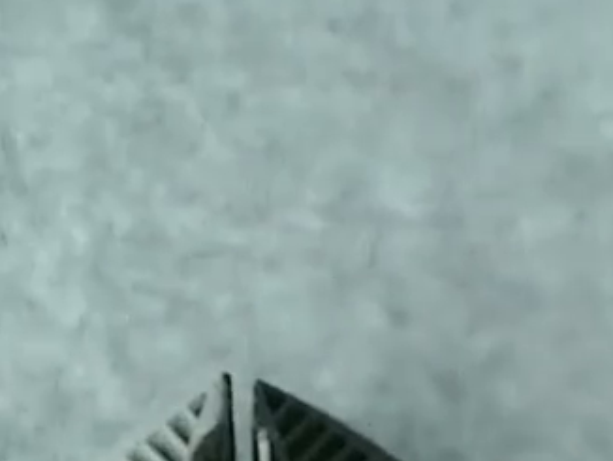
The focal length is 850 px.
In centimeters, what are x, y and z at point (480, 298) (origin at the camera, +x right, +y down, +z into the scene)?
(3.4, 1.3, 16.6)

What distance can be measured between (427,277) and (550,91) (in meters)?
0.047

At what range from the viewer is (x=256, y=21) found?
16.2 centimetres

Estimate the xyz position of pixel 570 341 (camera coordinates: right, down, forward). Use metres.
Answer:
(0.054, 0.022, 0.169)

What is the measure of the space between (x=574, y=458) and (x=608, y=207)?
0.052 metres

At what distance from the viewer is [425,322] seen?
0.163 m

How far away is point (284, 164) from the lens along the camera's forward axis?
0.524ft

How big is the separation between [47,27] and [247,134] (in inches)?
1.52

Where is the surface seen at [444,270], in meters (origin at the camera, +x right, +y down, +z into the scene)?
(0.027, 0.008, 0.165)

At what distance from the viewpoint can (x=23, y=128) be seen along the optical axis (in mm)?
150

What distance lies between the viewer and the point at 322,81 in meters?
0.163

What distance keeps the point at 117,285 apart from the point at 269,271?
1.08 inches

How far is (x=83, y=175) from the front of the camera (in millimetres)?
151

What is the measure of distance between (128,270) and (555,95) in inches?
3.64

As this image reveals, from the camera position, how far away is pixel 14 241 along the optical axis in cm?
14.7

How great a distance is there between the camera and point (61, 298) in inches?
5.80

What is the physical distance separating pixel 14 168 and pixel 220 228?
0.120 ft

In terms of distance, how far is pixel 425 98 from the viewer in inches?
6.61
